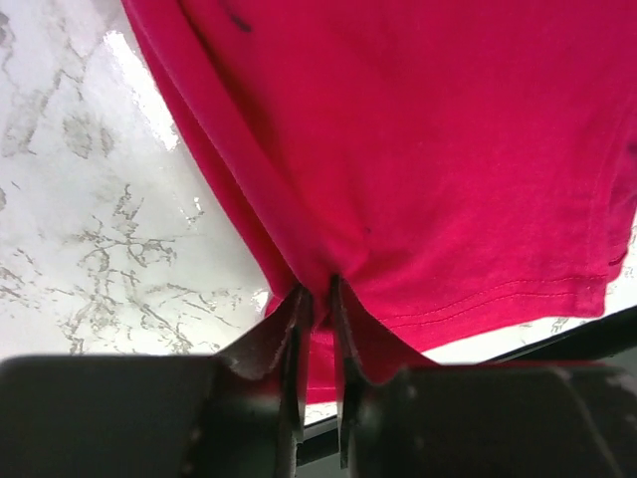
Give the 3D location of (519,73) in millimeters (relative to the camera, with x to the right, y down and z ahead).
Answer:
(59, -51, 117)

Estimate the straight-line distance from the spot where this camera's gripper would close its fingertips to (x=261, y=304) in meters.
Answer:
0.03

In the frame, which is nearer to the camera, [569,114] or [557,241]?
[569,114]

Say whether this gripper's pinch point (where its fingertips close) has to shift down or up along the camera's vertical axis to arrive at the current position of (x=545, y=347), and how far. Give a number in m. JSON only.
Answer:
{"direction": "down", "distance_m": 0.039}

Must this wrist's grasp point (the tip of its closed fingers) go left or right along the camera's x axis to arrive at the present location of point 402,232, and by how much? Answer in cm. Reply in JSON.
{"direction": "right", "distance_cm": 3.0}

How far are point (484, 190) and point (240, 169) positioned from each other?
8.4cm

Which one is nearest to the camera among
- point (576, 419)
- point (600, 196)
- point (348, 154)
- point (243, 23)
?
point (576, 419)

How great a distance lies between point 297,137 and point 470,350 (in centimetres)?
14.2

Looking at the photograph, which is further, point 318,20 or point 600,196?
point 600,196

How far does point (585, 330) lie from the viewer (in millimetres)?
207

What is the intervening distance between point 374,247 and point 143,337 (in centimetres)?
9.7

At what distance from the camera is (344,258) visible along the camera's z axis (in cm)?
13.8

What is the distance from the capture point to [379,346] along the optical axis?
0.273 ft

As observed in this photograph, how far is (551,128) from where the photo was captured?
129mm

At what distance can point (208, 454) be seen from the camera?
0.104 feet

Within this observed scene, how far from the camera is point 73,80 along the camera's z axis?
102mm

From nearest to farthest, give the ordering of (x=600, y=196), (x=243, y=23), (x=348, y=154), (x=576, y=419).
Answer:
1. (x=576, y=419)
2. (x=243, y=23)
3. (x=348, y=154)
4. (x=600, y=196)

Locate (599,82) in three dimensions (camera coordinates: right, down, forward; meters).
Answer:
(0.087, -0.050, 0.122)

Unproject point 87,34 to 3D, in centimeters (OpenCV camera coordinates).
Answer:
(-6.0, -5.2, 9.7)

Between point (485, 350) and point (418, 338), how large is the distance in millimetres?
51

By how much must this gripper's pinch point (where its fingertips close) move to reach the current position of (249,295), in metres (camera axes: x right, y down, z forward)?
(-0.027, 0.003, 0.002)

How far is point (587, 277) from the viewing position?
6.47 inches

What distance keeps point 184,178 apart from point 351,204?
5.4 centimetres

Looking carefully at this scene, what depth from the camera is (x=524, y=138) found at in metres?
0.13

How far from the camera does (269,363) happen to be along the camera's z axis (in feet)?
0.24

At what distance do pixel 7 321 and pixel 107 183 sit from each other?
2.69 inches
